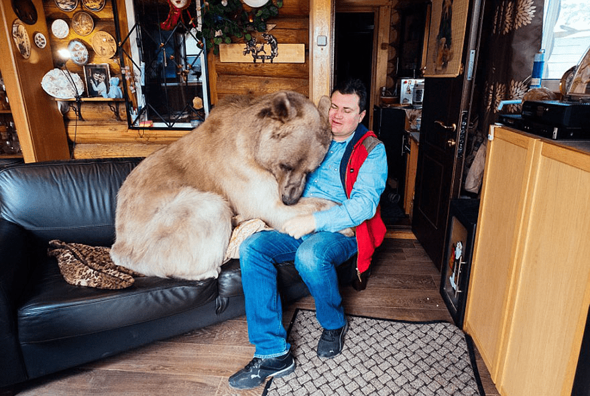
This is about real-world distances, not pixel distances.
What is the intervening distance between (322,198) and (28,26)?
3.82 m

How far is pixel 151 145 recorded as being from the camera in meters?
4.39

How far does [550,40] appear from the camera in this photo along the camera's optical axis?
8.95 feet

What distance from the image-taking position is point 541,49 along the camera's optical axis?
2.69 metres

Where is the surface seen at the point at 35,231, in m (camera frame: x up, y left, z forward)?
(-0.21, 1.64, 2.30)

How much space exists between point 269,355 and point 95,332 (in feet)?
2.96

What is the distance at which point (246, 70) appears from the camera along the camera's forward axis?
12.9ft

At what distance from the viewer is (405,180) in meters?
4.48

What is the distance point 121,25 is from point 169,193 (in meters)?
3.06

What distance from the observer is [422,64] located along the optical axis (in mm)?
5730

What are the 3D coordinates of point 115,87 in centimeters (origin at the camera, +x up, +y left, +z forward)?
(128, 207, 420)

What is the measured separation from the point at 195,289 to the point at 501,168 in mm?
1725

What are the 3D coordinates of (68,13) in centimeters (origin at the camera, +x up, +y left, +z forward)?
(207, 254, 408)

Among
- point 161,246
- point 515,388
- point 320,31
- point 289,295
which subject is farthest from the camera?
point 320,31

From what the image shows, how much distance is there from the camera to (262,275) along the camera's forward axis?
199 cm

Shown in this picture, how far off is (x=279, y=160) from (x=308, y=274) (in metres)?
0.65

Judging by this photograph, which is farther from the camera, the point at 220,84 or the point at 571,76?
the point at 220,84

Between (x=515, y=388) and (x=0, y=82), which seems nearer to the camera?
(x=515, y=388)

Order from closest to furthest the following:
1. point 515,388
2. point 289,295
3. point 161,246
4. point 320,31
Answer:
point 515,388
point 161,246
point 289,295
point 320,31

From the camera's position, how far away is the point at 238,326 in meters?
2.42

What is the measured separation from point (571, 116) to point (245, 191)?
1538mm

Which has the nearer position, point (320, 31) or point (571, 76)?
point (571, 76)

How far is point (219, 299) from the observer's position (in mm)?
2213
